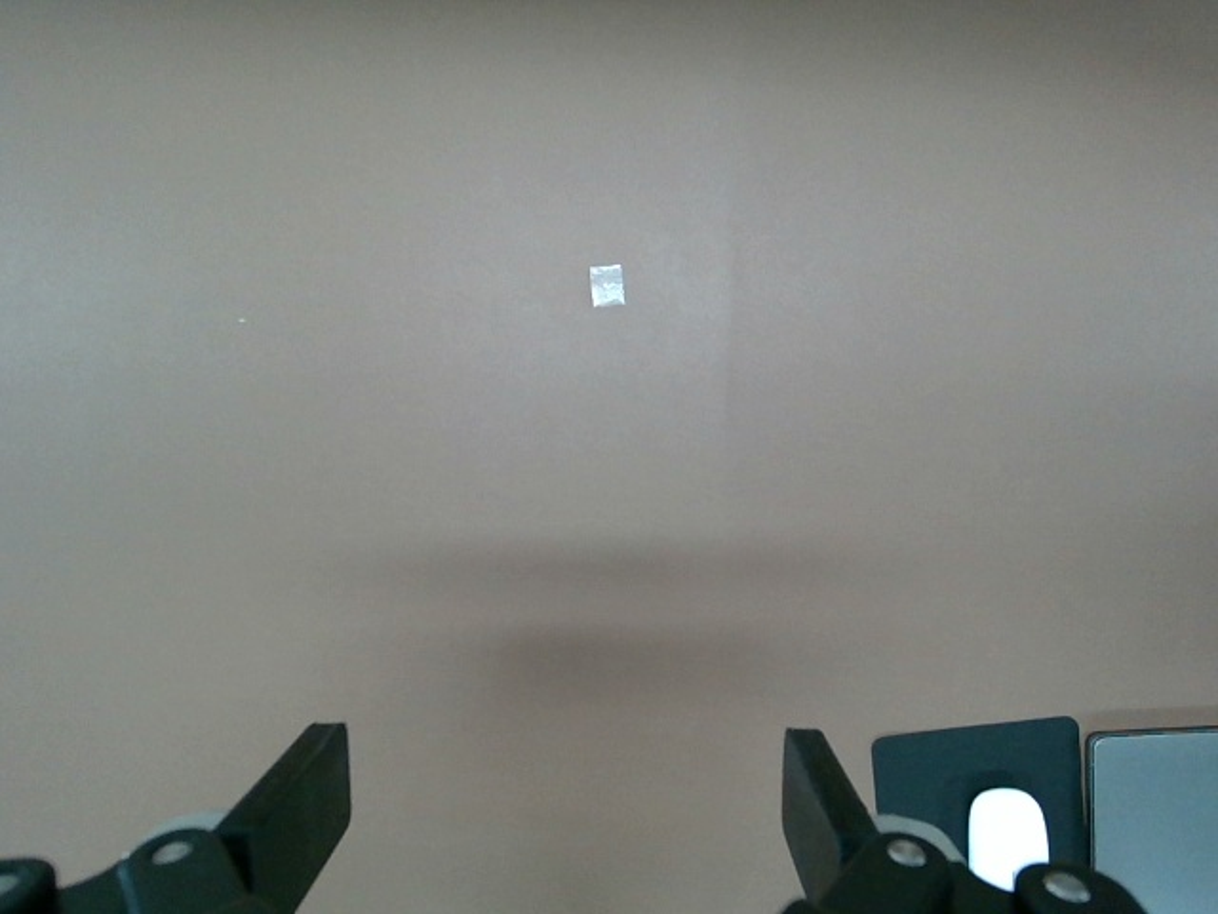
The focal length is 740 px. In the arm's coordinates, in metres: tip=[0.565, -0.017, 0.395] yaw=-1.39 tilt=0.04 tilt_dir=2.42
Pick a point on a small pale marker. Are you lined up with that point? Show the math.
Small pale marker: at (606, 284)
Where the gripper would land: (619, 486)
Error right in the image ≈ -0.007 m
Error up in the image ≈ 0.152 m
Image right, in the arm's axes = (cos(yaw), sin(yaw)) = (cos(-1.39), sin(-1.39)) = (0.180, -0.984)
Image up, in the arm's axes = (-sin(yaw), cos(yaw)) = (0.984, 0.180)
Move = error right × image right + error up × image up = -0.007 × (0.180, -0.984) + 0.152 × (0.984, 0.180) = (0.148, 0.034) m
Target = tip + move = (0.565, -0.017) + (0.148, 0.034) = (0.713, 0.017) m
Length of the move = √(0.148² + 0.034²) = 0.152 m
Lined up (within 0.02 m)? 0.152 ≥ 0.02, so no
